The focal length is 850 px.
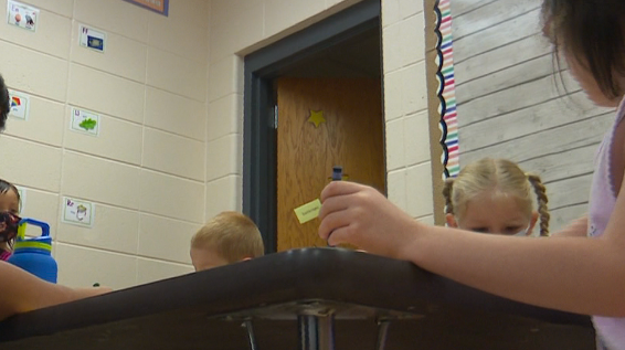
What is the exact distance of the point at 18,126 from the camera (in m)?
3.60

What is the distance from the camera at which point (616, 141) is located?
2.72 ft

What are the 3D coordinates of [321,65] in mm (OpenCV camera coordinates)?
(47, -605, 4757)

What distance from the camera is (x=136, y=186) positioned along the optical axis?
405 centimetres

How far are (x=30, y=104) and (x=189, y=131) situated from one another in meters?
0.94

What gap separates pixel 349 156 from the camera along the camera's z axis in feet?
15.0

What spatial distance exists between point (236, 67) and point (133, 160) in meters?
0.78

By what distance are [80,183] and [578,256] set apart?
3.32m

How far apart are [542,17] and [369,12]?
2991mm

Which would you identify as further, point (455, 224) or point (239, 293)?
point (455, 224)

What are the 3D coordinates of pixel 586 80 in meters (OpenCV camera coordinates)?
(0.29, -0.10, 0.94)

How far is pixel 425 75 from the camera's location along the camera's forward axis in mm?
3516

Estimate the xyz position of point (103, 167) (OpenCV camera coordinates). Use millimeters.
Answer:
(-978, -36, 3922)

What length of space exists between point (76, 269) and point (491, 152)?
1.83m

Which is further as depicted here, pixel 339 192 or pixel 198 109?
pixel 198 109

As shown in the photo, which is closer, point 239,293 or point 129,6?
point 239,293

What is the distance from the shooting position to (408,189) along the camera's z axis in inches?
136

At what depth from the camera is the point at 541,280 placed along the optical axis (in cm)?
75

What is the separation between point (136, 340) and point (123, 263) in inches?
117

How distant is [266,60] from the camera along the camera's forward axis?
4.35 m

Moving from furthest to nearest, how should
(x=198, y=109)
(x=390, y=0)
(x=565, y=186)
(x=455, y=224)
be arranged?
(x=198, y=109), (x=390, y=0), (x=565, y=186), (x=455, y=224)

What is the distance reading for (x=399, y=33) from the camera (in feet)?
12.1

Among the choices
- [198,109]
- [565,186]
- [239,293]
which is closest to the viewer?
[239,293]
